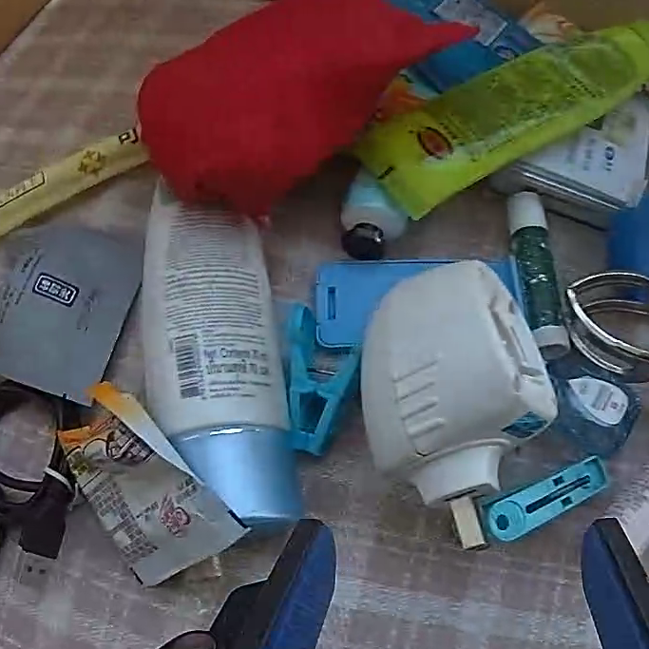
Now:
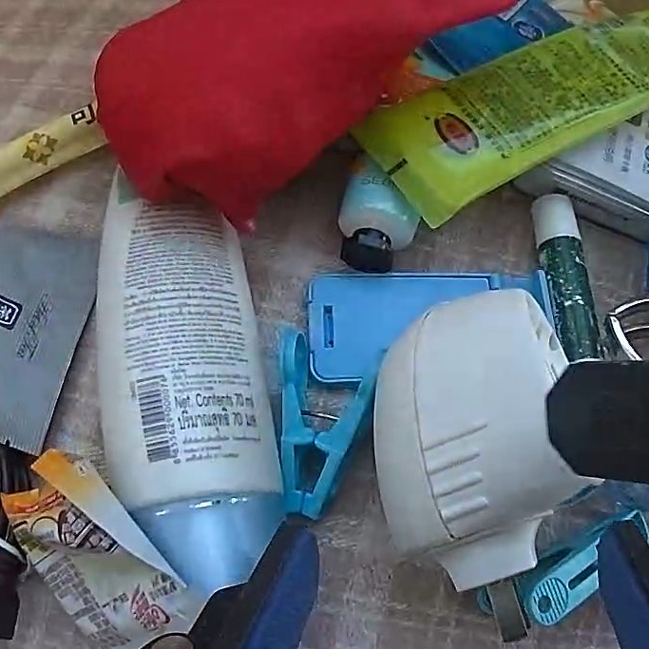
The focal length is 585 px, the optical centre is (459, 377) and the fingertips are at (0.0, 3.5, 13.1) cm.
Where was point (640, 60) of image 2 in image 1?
[597, 72]
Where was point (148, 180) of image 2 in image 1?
[183, 187]
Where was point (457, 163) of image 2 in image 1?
[435, 167]
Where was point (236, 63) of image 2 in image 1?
[251, 92]
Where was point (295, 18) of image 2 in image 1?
[299, 55]
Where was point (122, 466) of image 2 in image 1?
[160, 401]
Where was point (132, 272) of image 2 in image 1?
[171, 257]
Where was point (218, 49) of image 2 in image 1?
[238, 82]
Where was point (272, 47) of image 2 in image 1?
[280, 79]
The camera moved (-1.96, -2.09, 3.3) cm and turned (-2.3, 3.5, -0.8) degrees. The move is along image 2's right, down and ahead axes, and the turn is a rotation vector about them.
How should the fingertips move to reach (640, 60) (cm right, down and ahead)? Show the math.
Match in image 1: (597, 72)
Lens distortion: too large to triangulate
Depth ≈ 18.6 cm
Right of the camera ≈ 6.7 cm
Down from the camera ≈ -11.7 cm
Offset = (right, down, depth) − fingertips = (6.7, -11.7, 18.6) − (0.0, 3.5, 13.1) = (6.7, -15.2, 5.5) cm
Would closing now pinch that exact spot? no
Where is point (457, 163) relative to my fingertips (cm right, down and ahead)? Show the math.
Match in image 1: (435, 167)
Lens distortion: small
Corrected for the turn = (435, 167) rotated by (2.3, -3.5, 0.8) degrees = (402, 139)
Parallax in x = 402 − 457 = -55 px
Pixels from centre = 402 − 459 = -57 px
Depth = (focal length × move right − pixels from centre × move ahead) ÷ parallax = (585 × (-1.96) − (-57) × 3.3) ÷ (-55) = (-1146.6 − (-188.1)) ÷ (-55) = -958.5 ÷ (-55) = 17.4 cm
Right of the camera ≈ -0.1 cm
Down from the camera ≈ -6.7 cm
Offset = (right, down, depth) − fingertips = (-0.1, -6.7, 17.4) − (0.0, 3.5, 13.1) = (-0.1, -10.2, 4.3) cm
Would closing now pinch that exact spot? no
